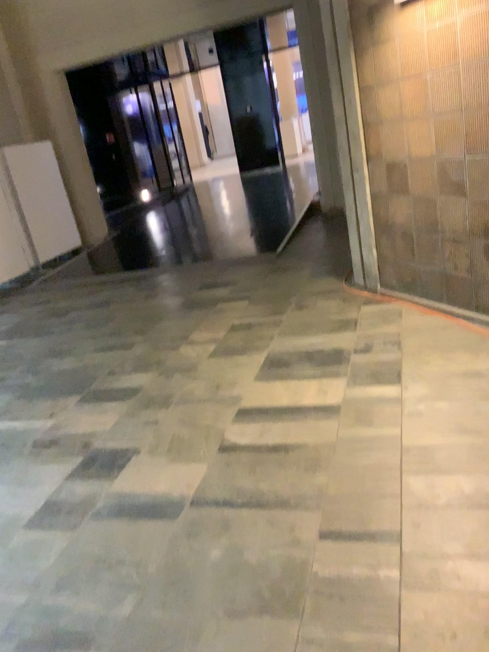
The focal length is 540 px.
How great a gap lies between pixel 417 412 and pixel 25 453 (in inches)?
85.8

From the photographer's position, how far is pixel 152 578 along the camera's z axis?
2008 millimetres

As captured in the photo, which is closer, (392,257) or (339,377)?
(339,377)

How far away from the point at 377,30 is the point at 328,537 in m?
3.22

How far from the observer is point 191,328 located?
458 cm

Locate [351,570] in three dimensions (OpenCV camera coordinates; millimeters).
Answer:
(373, 867, 1871)

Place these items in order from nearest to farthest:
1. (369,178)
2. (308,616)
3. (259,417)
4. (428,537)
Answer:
(308,616) → (428,537) → (259,417) → (369,178)

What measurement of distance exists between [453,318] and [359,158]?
1392mm

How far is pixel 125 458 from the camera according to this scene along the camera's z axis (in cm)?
283

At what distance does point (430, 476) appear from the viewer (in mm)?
2240

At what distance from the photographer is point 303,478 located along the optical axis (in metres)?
2.39

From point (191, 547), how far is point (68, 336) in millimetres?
3224

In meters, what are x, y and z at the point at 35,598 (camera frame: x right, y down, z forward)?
(-0.78, 1.05, 2.03)

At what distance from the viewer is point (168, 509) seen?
238 centimetres

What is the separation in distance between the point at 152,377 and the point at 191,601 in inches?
80.2

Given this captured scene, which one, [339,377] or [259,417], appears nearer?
[259,417]

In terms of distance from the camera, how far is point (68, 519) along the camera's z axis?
2.44 m

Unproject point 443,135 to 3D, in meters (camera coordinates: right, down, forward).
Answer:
(1.22, -1.12, 3.31)

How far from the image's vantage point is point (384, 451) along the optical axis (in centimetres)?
246

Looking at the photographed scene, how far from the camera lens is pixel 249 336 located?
4.15m

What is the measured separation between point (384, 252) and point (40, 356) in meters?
2.97

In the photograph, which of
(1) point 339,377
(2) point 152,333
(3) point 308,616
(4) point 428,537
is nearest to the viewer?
(3) point 308,616

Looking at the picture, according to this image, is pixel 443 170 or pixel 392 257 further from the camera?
pixel 392 257
